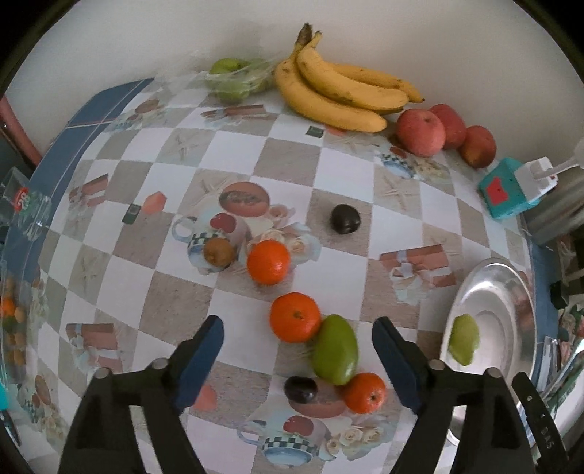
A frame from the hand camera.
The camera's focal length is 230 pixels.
If you stretched a string from pixel (392,87) straight to pixel (458,353), how long would it be? 34.5 cm.
Between pixel (259,264) and pixel (217,287), what's the distance? 5.1 cm.
For my depth test, please say which of pixel (259,264) and pixel (392,87) is the farther object. Pixel (392,87).
At what distance from the camera does pixel (460,323) appear? 17.0 cm.
Tell me how far into the scene pixel (458,353) sits, measured from the camera. 16.2 cm.
What is the depth value of pixel (217,287)? 19.0 cm.
